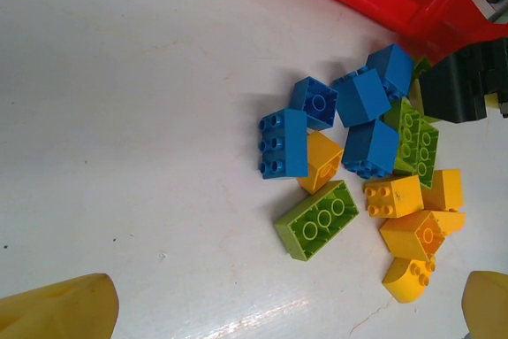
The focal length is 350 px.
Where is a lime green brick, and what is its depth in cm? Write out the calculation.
Location: (428, 133)
Edge pixels: (425, 187), (429, 124)
Size in the image = sqrt((429 - 425)**2 + (187 - 124)**2) = 63 px
True size ~ 6.1 cm
Distance from the camera = focal length * true size / size in the image = 350 * 6.1 / 63 = 33.9 cm
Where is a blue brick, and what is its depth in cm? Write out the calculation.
Location: (284, 148)
Edge pixels: (282, 110), (284, 176)
Size in the image = sqrt((284 - 282)**2 + (176 - 110)**2) = 66 px
True size ~ 4.6 cm
Distance from the camera = focal length * true size / size in the image = 350 * 4.6 / 66 = 24.4 cm
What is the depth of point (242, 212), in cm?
25.0
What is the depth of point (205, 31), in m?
0.249
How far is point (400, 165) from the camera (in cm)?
31.3
